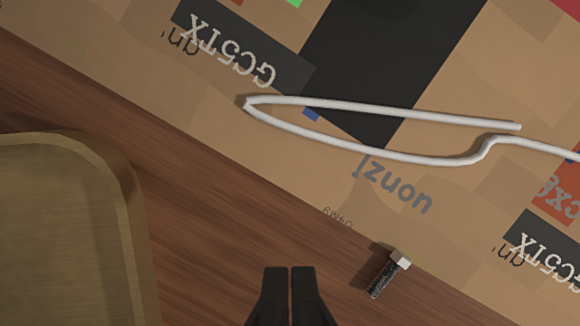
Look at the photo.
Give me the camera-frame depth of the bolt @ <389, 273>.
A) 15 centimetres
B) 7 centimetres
A
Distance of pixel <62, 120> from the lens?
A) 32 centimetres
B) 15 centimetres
B
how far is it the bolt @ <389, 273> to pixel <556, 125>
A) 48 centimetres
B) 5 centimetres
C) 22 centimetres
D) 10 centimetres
D
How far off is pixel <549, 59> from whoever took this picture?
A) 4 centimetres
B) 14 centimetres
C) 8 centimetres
B
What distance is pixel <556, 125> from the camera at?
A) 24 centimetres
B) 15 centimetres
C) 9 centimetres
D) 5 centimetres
B
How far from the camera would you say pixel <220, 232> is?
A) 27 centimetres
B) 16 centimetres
B
